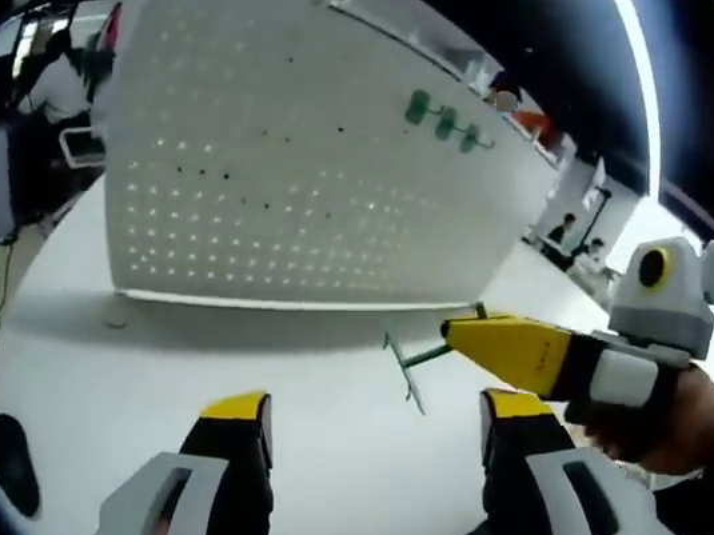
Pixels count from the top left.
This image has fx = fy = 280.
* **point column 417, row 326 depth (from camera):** 0.50 metres.
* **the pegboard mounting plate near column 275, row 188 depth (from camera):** 0.29 metres.
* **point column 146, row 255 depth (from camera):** 0.27 metres.
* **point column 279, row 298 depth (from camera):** 0.39 metres.
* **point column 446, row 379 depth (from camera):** 0.41 metres.
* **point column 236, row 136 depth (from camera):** 0.24 metres.
